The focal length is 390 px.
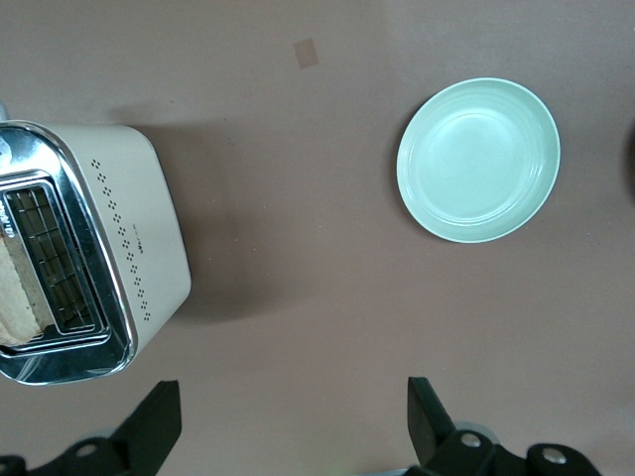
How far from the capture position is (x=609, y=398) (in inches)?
22.90

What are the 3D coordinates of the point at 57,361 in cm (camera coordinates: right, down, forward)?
(-25.7, 11.7, 37.2)

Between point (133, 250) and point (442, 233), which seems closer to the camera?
point (133, 250)

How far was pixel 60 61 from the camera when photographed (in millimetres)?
466

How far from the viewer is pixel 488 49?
1.491ft

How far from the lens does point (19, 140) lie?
0.313m

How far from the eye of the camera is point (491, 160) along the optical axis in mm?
484

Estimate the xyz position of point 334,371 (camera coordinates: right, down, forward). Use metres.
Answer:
(0.021, 0.195, 0.578)

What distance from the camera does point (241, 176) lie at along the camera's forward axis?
500mm

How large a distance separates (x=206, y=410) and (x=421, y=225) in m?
0.434

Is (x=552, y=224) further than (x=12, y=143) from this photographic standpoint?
Yes

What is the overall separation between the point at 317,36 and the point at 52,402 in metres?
0.669

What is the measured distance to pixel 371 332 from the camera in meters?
0.559

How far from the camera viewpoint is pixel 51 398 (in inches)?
23.61

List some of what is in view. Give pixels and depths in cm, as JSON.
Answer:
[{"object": "toaster", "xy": [144, 248], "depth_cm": 40.5}, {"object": "pale mint-green plate", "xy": [479, 159], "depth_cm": 48.4}]

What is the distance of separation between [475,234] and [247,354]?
0.366m

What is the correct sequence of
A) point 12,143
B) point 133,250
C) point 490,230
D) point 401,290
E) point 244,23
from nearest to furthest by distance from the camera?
point 12,143 < point 133,250 < point 244,23 < point 490,230 < point 401,290

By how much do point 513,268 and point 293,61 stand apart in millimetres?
398
